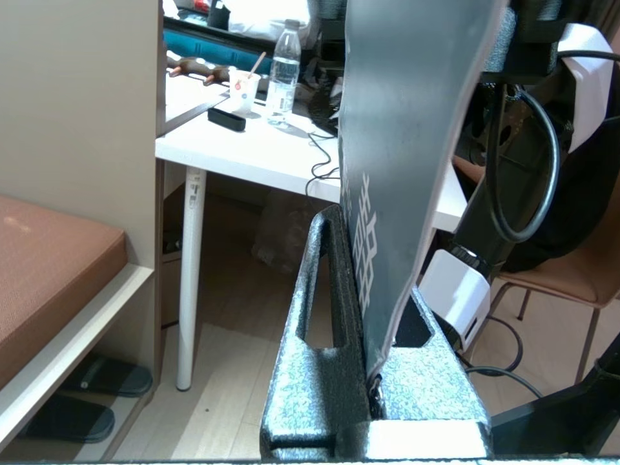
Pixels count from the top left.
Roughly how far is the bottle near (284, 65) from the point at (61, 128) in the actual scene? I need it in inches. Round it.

about 19 in

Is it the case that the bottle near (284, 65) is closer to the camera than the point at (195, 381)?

yes

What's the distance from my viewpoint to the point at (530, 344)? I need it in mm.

about 1625 mm

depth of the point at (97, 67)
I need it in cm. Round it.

about 72 cm

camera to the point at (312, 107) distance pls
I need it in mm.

about 1059 mm

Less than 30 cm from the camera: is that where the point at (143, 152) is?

no

